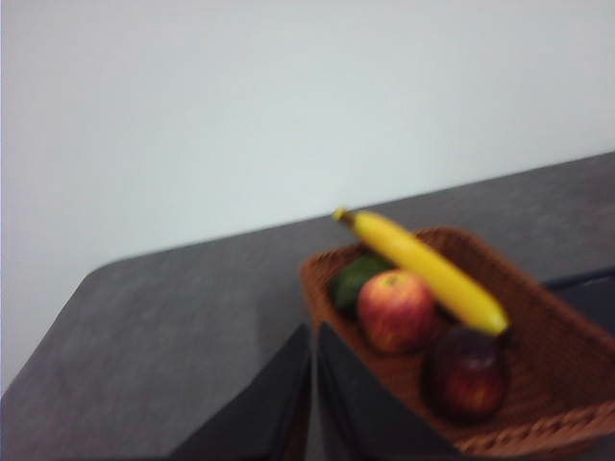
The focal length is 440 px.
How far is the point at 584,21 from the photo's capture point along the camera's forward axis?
72.5 centimetres

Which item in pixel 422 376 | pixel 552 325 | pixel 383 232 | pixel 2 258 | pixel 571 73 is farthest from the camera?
pixel 571 73

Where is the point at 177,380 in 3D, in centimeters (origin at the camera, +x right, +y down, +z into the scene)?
(-13.6, 14.8, 43.2)

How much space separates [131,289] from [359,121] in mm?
441

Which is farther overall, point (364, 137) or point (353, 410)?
point (364, 137)

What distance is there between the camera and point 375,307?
37.2 centimetres

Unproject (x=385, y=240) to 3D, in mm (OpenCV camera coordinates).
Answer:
(74, 10, 452)

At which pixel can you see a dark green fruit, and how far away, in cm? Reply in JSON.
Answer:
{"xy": [353, 279], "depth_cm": 43.8}

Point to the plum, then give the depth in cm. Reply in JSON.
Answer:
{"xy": [468, 374], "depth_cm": 29.2}

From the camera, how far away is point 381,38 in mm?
673

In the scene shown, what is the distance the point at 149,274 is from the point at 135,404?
29.8 centimetres

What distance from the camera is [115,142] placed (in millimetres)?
661

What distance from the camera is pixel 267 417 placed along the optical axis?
0.077m

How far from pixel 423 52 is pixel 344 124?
0.541 ft

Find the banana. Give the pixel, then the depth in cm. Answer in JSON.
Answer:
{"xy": [427, 269], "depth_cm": 42.6}

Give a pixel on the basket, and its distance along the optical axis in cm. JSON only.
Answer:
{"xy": [567, 354], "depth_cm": 32.5}

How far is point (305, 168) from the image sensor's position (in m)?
0.733

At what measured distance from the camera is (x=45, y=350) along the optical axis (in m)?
0.523

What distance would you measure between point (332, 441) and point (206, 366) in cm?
37.6

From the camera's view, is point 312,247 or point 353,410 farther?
point 312,247

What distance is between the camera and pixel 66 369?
480mm

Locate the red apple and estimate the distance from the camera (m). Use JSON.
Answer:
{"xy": [396, 310], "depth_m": 0.365}
